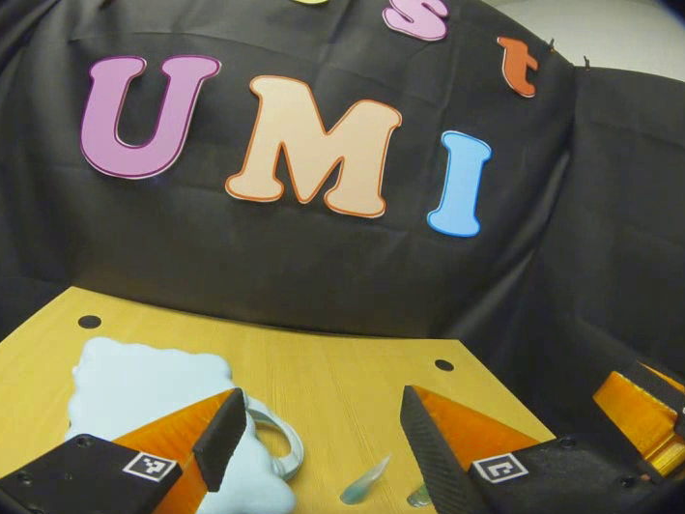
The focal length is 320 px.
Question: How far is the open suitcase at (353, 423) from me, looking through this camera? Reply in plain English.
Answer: No open suitcase in view, so I can't say.

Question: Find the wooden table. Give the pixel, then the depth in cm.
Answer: (328, 381), 54.0 centimetres

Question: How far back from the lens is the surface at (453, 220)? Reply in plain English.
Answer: The depth of the surface at (453, 220) is 69.0 centimetres.

